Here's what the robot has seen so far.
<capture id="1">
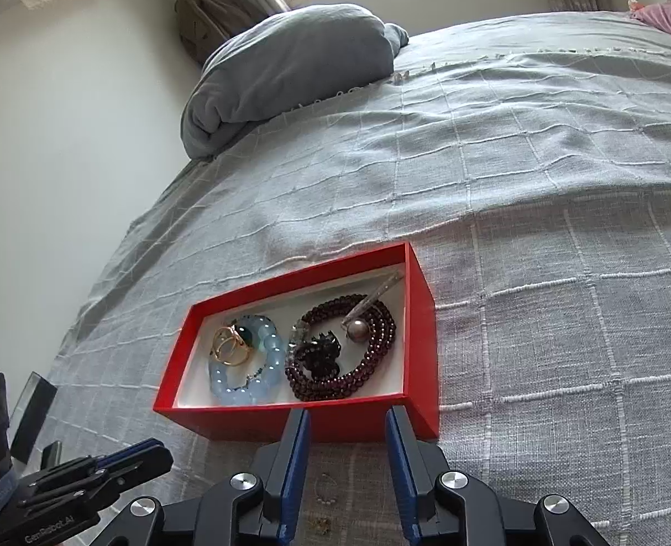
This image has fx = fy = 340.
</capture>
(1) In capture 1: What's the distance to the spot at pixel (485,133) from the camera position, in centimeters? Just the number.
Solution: 32.2
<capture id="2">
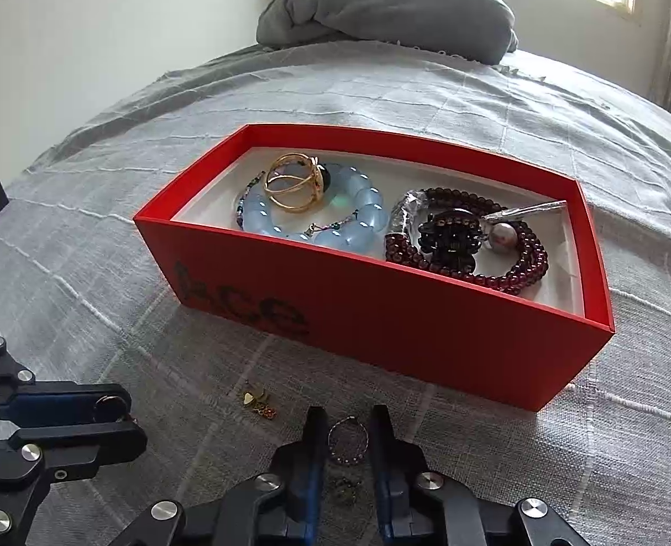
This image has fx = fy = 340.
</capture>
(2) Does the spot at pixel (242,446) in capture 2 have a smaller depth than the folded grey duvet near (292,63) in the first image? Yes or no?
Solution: Yes
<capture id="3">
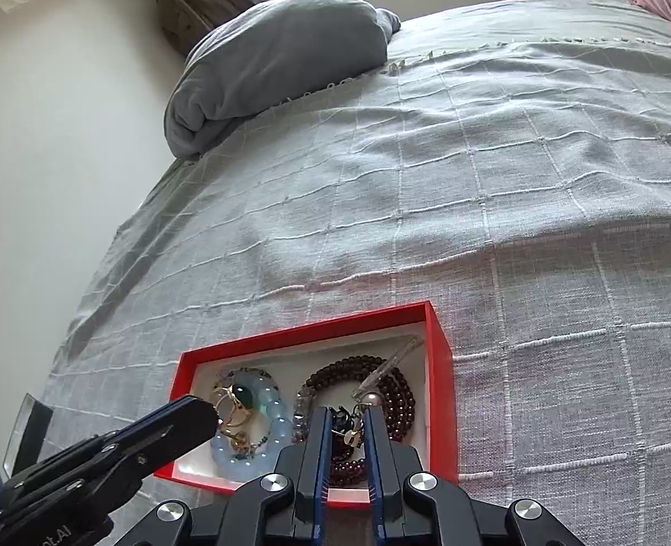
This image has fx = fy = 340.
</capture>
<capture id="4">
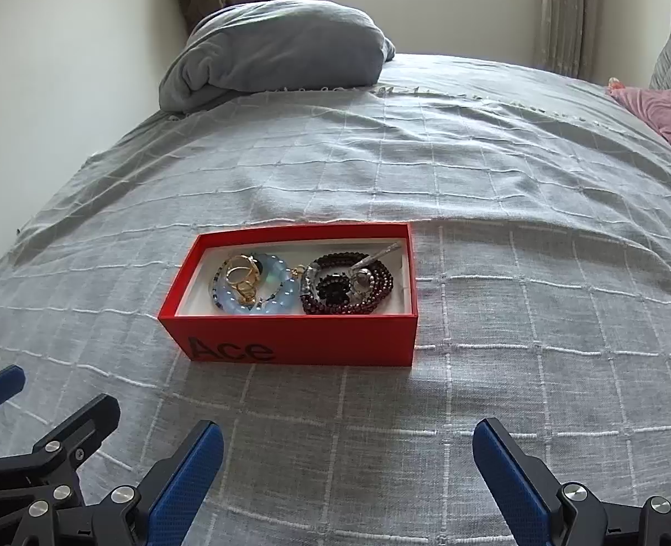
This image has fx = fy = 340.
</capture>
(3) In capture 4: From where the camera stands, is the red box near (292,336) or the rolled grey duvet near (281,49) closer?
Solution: red box
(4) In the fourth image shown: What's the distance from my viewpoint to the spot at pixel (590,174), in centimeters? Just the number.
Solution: 40.8
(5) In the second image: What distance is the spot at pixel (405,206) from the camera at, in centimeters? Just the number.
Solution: 13.2
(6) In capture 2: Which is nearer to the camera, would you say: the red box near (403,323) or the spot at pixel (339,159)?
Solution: red box near (403,323)
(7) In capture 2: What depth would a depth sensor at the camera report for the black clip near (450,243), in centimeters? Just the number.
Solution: 11.5
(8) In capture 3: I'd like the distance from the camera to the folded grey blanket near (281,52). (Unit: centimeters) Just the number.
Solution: 60.1
